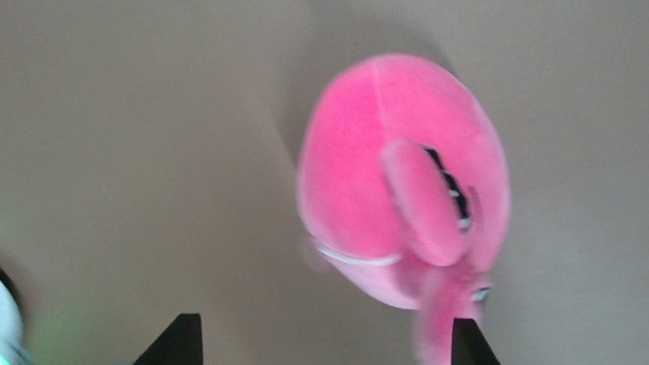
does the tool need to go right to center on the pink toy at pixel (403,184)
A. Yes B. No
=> A. Yes
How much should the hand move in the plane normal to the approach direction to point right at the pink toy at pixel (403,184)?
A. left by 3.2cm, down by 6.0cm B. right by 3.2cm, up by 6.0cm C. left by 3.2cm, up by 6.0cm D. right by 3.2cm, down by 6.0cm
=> B. right by 3.2cm, up by 6.0cm
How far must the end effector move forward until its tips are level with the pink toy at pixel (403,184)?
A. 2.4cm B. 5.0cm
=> A. 2.4cm
